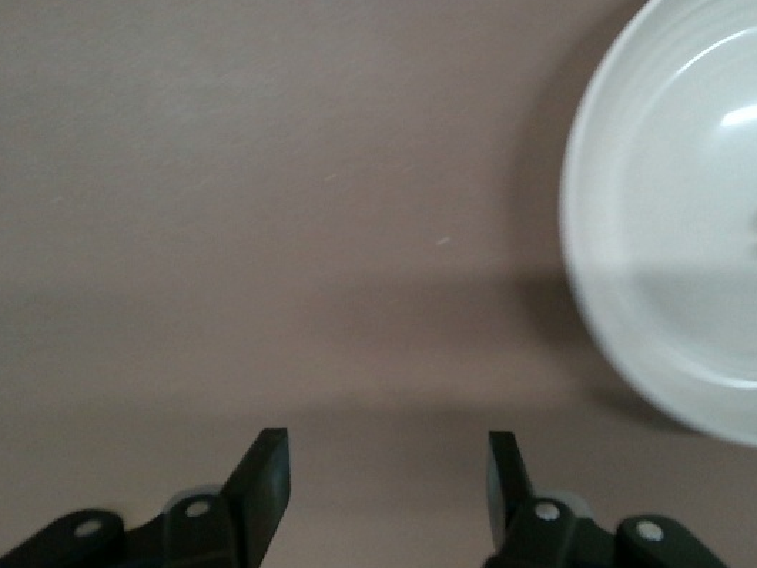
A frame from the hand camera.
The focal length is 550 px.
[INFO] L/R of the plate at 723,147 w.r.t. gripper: Right
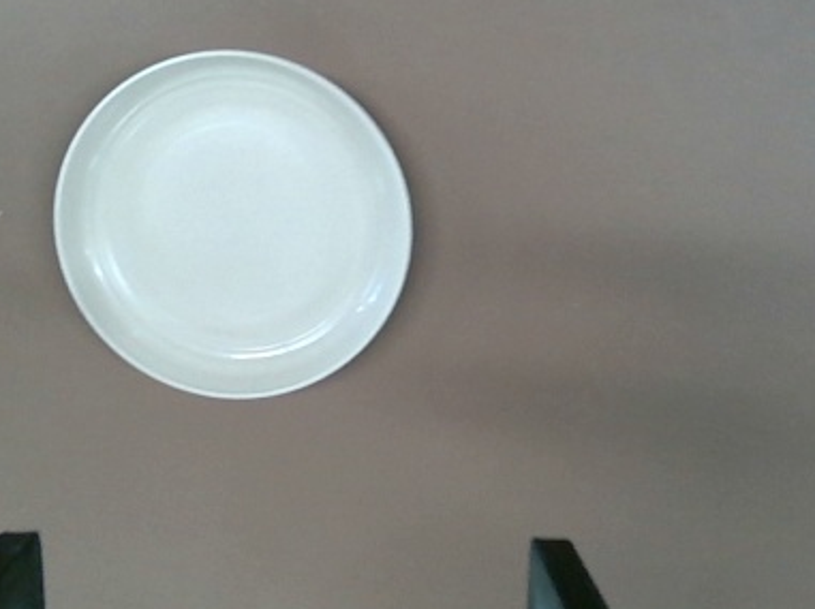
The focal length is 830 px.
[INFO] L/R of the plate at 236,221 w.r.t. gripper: Left
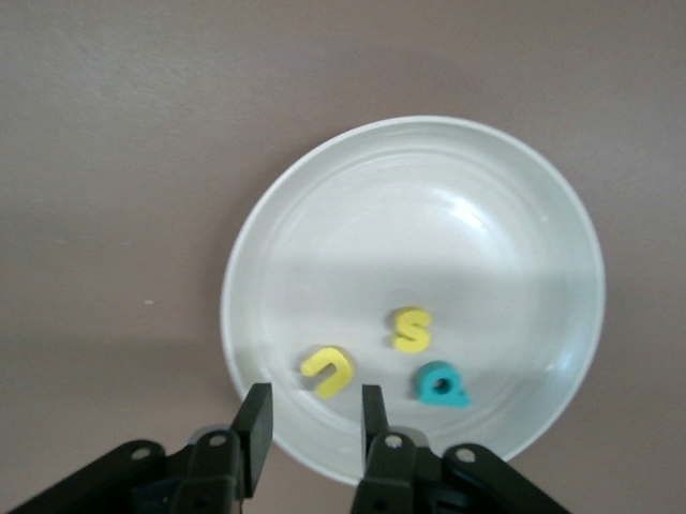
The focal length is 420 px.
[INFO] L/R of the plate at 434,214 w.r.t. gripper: Right
